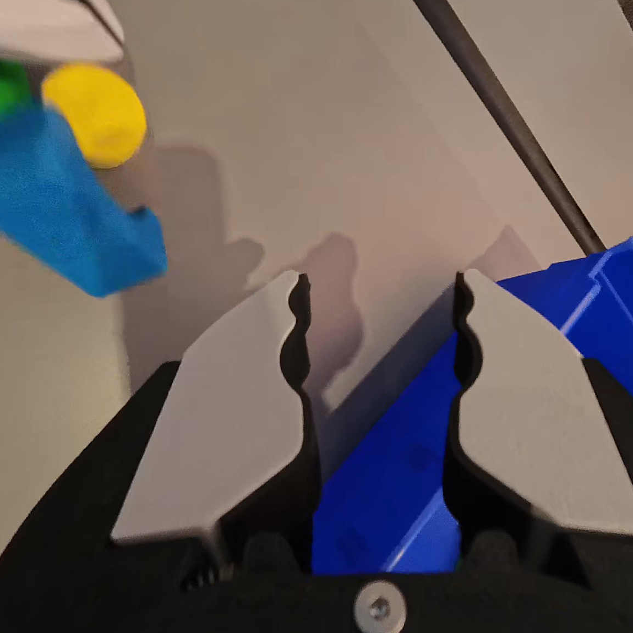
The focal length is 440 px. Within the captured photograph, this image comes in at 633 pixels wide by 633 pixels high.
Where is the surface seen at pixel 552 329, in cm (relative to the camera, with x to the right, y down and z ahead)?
(5.5, 0.3, 9.4)

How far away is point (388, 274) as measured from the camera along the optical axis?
0.266 metres

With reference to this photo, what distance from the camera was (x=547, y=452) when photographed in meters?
0.069

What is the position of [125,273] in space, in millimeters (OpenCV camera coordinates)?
(-70, -17, 183)

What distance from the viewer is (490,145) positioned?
28.6 centimetres

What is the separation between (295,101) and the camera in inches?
9.75

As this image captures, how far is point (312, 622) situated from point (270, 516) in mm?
22

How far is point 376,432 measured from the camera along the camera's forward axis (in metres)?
0.251

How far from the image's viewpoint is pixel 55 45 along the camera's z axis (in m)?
0.154

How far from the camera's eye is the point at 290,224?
249 mm

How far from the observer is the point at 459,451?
0.234ft

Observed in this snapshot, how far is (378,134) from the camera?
10.33 inches

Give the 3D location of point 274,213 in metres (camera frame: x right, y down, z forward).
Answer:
(-0.019, -0.056, 0.246)
